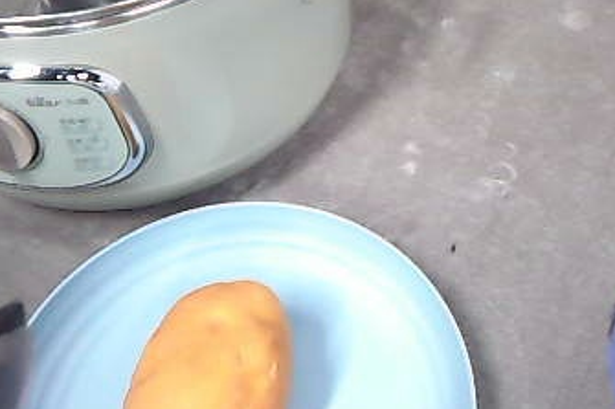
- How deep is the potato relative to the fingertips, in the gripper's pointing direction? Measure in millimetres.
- 138 mm
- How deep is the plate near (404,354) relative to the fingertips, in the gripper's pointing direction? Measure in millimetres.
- 196 mm
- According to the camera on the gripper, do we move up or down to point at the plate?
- down
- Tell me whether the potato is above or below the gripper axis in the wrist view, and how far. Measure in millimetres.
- down: 116 mm
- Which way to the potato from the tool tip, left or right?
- left
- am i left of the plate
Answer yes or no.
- yes
